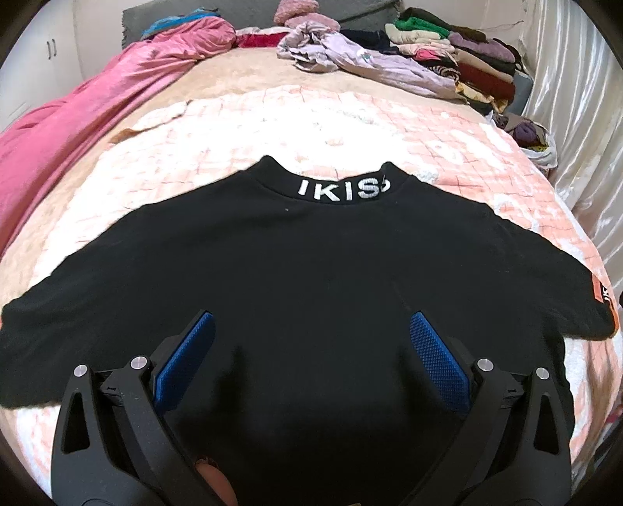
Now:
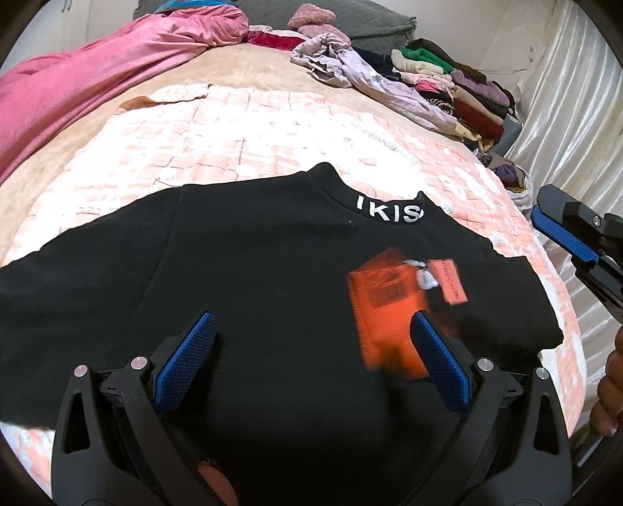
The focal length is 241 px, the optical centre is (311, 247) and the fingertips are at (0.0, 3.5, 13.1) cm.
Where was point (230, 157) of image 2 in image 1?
[191, 169]
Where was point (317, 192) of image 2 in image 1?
[256, 186]
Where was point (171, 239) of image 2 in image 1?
[135, 252]
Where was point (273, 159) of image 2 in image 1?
[229, 162]
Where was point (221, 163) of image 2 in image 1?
[181, 177]
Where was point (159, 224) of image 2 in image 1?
[125, 241]
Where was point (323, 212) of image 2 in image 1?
[264, 205]
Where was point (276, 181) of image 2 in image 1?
[215, 186]
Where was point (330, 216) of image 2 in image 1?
[271, 208]
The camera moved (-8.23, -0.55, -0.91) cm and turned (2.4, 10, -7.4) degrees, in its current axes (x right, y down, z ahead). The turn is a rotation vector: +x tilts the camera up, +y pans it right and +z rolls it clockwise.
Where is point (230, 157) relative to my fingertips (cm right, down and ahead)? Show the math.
Match in image 1: (191, 169)
Lens distortion: too large to triangulate
Depth ~ 23.4 cm
Right of the camera ~ -8.6 cm
Down from the camera ~ -9.7 cm
Offset = (right, down, depth) - fingertips = (-8.6, -9.7, 23.4) - (0.0, 3.5, 13.1) = (-8.6, -13.2, 10.3) cm
Between the fingers? no
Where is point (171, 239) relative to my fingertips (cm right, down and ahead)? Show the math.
Match in image 1: (135, 252)
Lens distortion: too large to triangulate
Depth ~ 13.6 cm
Right of the camera ~ -9.0 cm
Down from the camera ~ -0.5 cm
Offset = (right, down, depth) - fingertips = (-9.0, -0.5, 13.6) - (0.0, 3.5, 13.1) = (-9.0, -4.0, 0.5) cm
Between the fingers? no
